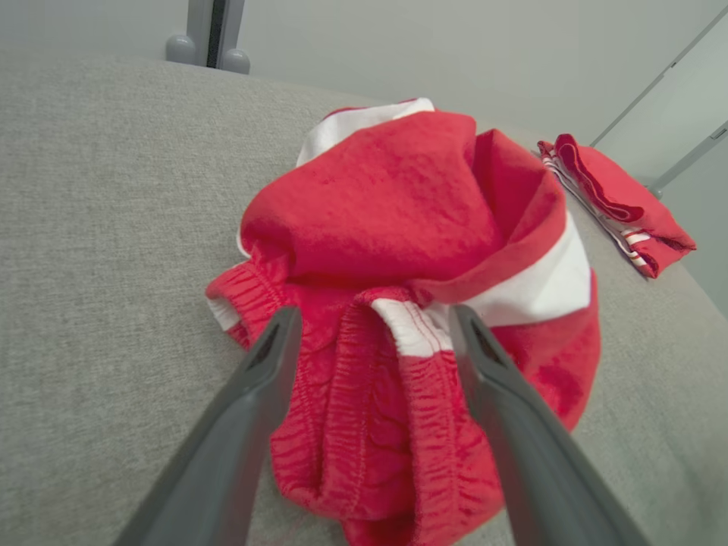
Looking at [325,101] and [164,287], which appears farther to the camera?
[325,101]

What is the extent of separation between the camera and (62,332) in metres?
0.134

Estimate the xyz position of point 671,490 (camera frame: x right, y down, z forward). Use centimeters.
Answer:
(19.6, 13.9, 21.2)

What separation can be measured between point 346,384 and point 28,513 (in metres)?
0.100

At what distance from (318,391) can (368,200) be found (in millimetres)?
73

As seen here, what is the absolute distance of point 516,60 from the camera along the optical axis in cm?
75.7

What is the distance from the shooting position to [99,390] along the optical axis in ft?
0.420

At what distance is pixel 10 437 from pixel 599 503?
0.156 meters

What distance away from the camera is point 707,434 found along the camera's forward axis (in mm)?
259

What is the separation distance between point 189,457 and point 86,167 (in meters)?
0.178

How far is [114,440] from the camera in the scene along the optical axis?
0.398ft

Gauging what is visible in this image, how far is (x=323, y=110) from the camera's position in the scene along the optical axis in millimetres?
311

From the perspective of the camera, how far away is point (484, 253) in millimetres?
128

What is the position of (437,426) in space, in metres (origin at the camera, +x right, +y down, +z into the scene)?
(0.024, 0.050, 0.118)

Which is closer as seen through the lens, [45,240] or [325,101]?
[45,240]

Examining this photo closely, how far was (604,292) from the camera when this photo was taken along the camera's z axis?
0.308m

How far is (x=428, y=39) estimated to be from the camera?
2.185ft

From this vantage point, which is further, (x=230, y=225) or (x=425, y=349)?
(x=230, y=225)

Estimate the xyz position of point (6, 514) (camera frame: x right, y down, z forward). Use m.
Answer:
(-0.102, 0.069, 0.101)

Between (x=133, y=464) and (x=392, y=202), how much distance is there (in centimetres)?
12.5

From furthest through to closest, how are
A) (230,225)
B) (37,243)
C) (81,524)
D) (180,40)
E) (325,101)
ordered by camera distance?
(180,40), (325,101), (230,225), (37,243), (81,524)

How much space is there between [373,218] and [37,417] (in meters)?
0.127

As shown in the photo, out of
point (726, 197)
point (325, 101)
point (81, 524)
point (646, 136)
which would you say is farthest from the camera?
point (646, 136)
